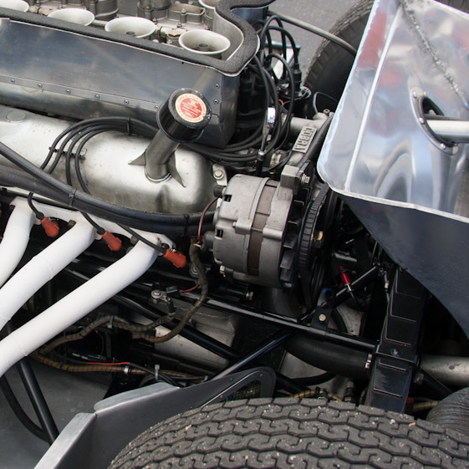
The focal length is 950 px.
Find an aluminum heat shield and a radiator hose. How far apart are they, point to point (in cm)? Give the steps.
Aluminum heat shield: at (93, 48), depth ≈ 137.1 cm
Radiator hose: at (317, 347), depth ≈ 138.7 cm
Gap across the image ≈ 54.2 cm
Depth gap = 138.7 - 137.1 = 1.6 cm
Straight-line distance = √(gap across the image² + depth gap²) = √(54.2² + 1.6²) = 54.2 cm
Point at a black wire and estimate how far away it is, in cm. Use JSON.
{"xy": [317, 33], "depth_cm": 163.5}
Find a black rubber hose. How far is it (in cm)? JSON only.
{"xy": [46, 176], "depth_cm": 134.7}
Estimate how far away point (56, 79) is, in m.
1.422
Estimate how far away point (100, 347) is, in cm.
158.9
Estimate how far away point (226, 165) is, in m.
1.380
